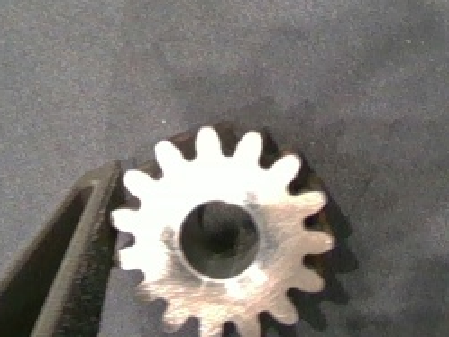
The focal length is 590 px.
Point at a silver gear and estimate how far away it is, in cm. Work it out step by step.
Location: (217, 177)
Endpoints: (171, 142), (274, 318)
Apparent span = √((274 − 171)² + (318 − 142)²) = 204 px
Real span ≈ 3.8 cm
Depth = focal length × real span / apparent span = 590 × 3.8 / 204 = 11.0 cm
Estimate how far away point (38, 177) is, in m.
0.135
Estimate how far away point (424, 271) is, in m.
0.134
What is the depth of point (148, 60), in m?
0.129
